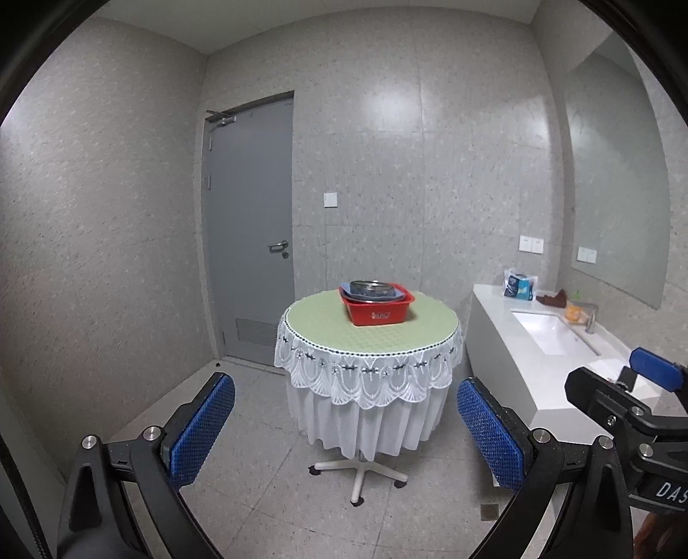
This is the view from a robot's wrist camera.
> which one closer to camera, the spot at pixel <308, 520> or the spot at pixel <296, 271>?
spot at pixel <308, 520>
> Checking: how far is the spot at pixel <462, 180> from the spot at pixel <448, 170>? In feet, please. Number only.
0.3
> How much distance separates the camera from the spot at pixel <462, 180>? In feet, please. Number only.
4.3
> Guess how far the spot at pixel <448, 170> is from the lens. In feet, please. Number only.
4.3
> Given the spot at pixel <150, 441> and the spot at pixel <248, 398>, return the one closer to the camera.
spot at pixel <150, 441>
